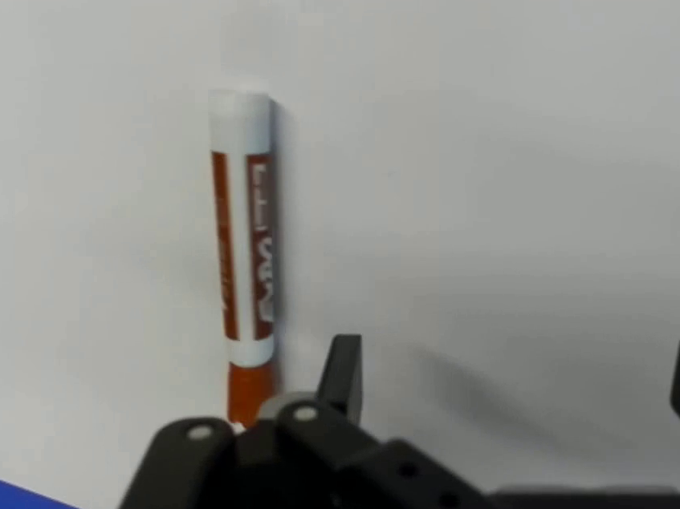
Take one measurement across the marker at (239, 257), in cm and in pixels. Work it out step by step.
Actual size ≈ 1.7 cm
Edges: (219, 258), (272, 257)
Size in pixels = √((272 − 219)² + (258 − 257)²) = 53 px
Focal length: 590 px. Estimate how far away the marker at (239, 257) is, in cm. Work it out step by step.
Distance = focal length × actual size / size in pixels = 590 × 1.7 / 53 = 18.9 cm
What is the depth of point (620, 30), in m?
0.183
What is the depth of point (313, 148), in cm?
19.6
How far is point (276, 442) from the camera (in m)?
0.112
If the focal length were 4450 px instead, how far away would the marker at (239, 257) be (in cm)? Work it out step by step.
Distance = focal length × actual size / size in pixels = 4450 × 1.7 / 53 = 142.7 cm
